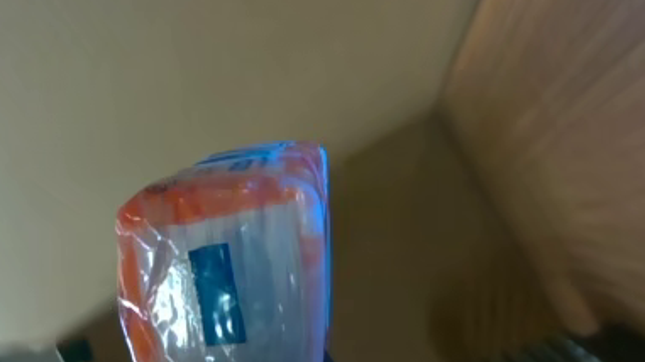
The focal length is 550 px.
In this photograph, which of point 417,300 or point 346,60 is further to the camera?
point 417,300

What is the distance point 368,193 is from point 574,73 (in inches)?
22.13

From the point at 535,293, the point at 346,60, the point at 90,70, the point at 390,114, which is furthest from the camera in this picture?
the point at 535,293

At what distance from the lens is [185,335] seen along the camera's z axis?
2.73 inches

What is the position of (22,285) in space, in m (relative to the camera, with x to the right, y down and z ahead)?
(-0.336, 0.118, 0.579)

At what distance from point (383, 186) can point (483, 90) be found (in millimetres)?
367

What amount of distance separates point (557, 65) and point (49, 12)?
31.8cm

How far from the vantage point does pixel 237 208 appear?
6.9cm

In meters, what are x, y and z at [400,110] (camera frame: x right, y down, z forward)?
(0.104, -0.098, 0.777)

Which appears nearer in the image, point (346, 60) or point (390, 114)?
point (346, 60)

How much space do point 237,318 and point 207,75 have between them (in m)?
0.306

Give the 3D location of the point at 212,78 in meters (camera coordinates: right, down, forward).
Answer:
(-0.074, -0.069, 0.362)

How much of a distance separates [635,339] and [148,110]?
0.493 metres

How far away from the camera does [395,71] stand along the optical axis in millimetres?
580

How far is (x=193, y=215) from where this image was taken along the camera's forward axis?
0.068 metres

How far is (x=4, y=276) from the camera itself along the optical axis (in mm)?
520

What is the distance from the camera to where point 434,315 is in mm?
889

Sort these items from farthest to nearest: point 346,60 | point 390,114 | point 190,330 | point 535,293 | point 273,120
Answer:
point 535,293, point 390,114, point 273,120, point 346,60, point 190,330

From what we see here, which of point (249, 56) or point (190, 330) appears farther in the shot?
point (249, 56)

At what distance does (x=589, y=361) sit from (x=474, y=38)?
318 mm

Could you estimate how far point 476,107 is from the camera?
630 mm

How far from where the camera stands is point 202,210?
68mm

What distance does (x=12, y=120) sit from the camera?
10.84 inches
